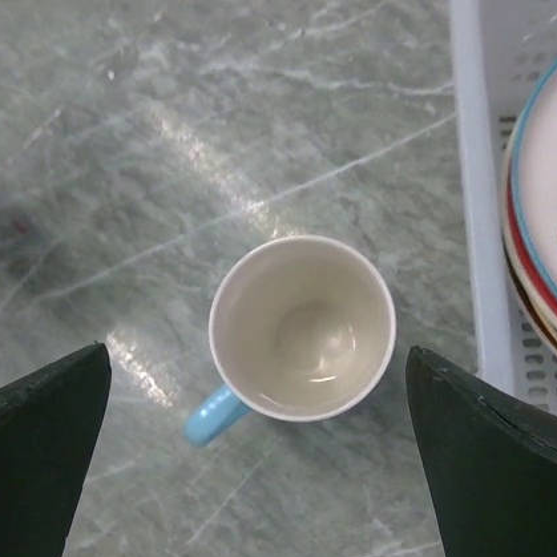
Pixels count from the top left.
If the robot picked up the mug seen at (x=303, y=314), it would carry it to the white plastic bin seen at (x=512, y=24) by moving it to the right in the frame.
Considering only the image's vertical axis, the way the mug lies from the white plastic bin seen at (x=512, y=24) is down.
